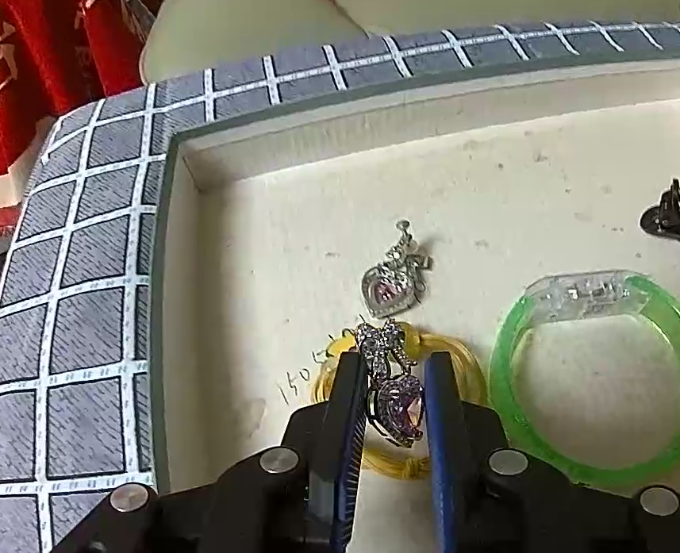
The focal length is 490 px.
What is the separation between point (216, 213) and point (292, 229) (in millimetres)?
38

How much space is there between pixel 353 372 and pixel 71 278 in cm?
15.4

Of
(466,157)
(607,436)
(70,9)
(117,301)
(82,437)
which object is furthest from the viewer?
(70,9)

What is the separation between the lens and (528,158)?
0.21m

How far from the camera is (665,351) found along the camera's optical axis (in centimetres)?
14.3

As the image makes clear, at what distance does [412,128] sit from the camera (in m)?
0.22

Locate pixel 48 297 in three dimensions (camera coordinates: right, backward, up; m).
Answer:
(-0.133, -0.194, -0.012)

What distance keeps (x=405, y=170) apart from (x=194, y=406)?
0.434 ft

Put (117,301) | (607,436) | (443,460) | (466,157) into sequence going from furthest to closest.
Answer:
(466,157)
(117,301)
(607,436)
(443,460)

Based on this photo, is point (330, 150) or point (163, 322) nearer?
point (163, 322)

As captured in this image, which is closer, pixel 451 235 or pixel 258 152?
pixel 451 235

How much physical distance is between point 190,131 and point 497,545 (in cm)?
19.2

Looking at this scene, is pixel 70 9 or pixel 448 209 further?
pixel 70 9

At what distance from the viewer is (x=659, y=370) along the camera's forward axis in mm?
139

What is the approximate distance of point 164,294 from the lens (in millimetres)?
156

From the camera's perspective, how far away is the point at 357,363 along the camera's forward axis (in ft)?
0.38

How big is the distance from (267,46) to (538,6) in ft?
1.10

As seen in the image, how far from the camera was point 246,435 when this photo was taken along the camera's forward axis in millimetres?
151

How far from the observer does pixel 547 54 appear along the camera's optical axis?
27.3 cm

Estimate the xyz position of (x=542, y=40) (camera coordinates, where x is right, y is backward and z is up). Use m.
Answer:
(0.133, -0.280, 0.159)

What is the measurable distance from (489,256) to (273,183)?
10.1cm

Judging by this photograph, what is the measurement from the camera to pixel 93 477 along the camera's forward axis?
5.83 inches

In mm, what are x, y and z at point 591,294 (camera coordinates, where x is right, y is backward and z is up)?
(84, -150, -7)
